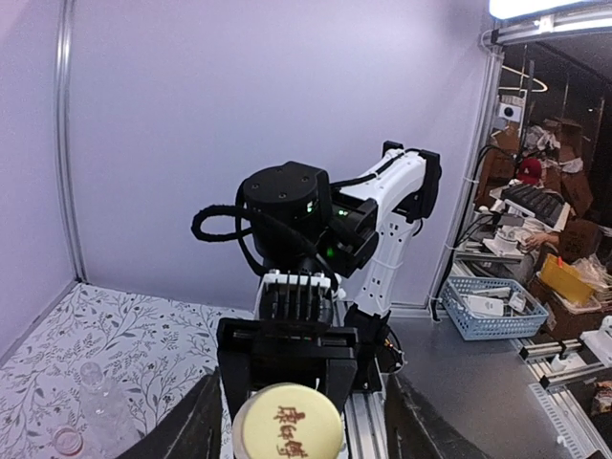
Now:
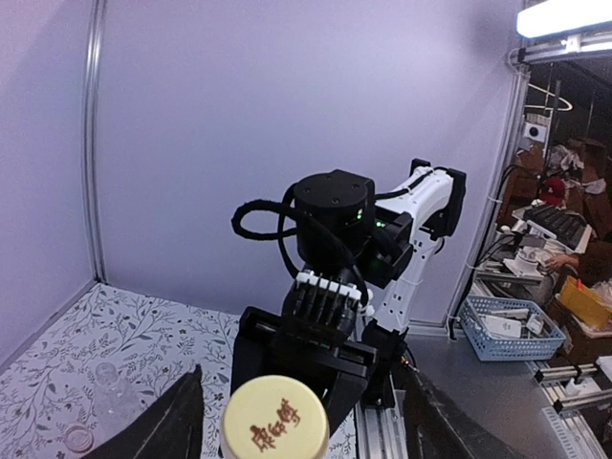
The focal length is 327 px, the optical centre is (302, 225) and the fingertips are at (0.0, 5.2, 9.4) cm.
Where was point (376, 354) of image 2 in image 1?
[357, 334]
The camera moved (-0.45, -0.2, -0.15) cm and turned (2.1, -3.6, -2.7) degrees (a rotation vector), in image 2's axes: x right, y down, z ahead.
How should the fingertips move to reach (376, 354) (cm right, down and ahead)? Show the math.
Same point in image 1: (357, 334)
Lens distortion: small
Without the rotation = (357, 334) rotated by (-2.1, 3.6, 2.7) degrees = (374, 352)
Disparity in x = 374 - 376 = -2 px, too small to triangulate
Estimated depth ≈ 21.4 cm
Right of the camera ≈ 5.2 cm
Down from the camera ≈ 9.1 cm
From the fingertips = (right, down, depth) - fingertips = (5.2, 9.1, 21.4) - (0.0, 5.2, 9.4) = (5.2, 3.9, 12.0) cm
Is that point where the fingertips would close? no
